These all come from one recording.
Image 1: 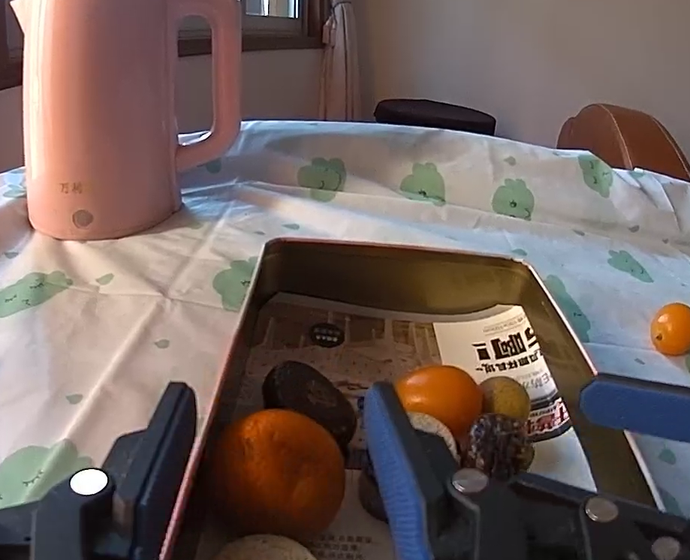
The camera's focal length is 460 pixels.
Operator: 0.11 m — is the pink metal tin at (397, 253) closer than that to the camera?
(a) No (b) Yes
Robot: (a)
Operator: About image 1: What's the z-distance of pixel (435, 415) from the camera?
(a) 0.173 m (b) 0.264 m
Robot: (a)
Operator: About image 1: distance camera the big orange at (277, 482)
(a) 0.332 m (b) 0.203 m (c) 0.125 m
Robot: (c)
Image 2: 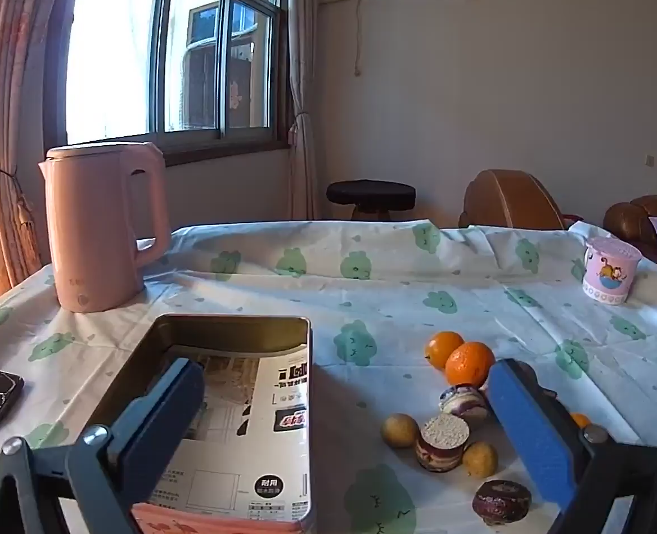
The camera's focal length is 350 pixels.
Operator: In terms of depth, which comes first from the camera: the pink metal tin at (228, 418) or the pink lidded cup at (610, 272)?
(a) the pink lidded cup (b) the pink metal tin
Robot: (b)
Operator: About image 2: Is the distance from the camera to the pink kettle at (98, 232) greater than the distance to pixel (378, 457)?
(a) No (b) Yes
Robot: (b)
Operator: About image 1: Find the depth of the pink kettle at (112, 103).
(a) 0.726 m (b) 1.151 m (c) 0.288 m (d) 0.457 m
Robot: (c)
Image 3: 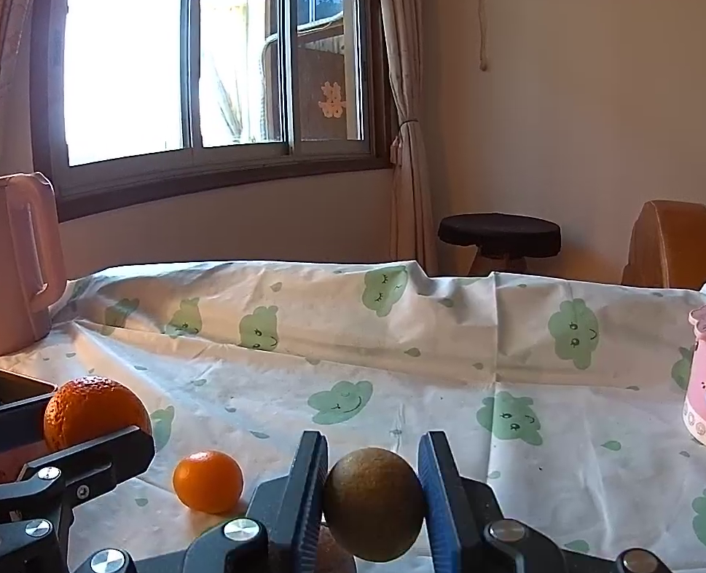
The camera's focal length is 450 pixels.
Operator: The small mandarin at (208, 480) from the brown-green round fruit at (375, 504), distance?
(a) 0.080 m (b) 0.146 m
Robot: (b)
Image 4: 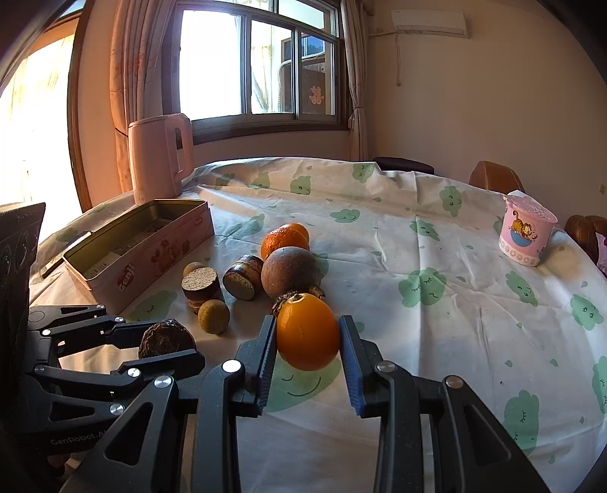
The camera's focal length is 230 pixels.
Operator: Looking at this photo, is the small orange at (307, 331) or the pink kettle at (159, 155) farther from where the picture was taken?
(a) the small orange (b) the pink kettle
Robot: (b)
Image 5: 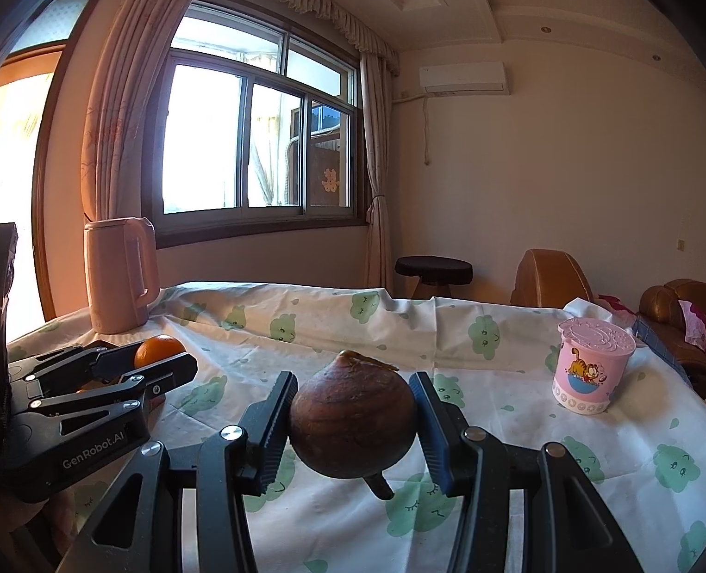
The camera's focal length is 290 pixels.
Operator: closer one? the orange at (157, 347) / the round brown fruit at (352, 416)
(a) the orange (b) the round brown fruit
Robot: (b)
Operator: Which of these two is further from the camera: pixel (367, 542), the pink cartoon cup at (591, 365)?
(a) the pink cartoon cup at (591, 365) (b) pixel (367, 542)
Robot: (a)
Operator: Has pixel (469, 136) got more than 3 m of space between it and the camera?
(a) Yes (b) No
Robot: (b)
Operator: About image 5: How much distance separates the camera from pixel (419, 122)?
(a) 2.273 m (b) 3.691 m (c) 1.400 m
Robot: (a)
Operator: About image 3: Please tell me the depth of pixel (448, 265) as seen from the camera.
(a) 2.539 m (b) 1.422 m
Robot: (a)
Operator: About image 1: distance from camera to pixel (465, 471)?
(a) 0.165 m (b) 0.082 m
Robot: (b)
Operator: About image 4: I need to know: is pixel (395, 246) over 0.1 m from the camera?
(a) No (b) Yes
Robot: (b)
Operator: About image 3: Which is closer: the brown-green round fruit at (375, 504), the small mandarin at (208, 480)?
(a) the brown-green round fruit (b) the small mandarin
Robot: (a)
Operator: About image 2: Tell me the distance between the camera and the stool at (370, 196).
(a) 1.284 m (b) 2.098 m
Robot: (b)
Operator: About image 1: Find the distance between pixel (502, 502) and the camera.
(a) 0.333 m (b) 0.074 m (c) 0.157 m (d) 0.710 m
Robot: (b)
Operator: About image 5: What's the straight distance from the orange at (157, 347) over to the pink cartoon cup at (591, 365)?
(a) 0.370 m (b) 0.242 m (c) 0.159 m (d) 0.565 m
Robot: (a)
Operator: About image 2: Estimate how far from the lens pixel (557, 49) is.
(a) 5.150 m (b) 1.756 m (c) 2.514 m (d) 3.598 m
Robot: (b)
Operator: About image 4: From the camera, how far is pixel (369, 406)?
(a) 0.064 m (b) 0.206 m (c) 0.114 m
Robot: (a)
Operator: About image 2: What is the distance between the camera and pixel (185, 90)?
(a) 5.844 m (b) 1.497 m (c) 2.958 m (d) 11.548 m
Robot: (b)
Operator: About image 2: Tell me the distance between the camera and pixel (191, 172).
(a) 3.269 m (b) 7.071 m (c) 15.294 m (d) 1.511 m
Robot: (d)
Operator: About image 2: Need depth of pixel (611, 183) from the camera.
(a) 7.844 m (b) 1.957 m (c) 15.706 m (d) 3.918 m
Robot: (b)
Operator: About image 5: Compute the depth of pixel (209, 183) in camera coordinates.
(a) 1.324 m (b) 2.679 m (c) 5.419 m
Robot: (a)
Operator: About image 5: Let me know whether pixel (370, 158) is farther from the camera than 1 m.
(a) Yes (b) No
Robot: (a)
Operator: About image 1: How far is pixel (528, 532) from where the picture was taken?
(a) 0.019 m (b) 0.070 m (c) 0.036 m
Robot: (b)
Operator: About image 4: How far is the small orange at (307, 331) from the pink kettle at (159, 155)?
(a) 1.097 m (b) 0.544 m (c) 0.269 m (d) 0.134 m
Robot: (b)
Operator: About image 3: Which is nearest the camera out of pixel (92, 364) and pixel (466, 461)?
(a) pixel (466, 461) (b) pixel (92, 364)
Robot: (a)
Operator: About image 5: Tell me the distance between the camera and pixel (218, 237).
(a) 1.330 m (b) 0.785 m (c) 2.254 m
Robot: (a)
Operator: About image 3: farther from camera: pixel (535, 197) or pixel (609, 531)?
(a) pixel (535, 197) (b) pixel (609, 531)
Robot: (a)
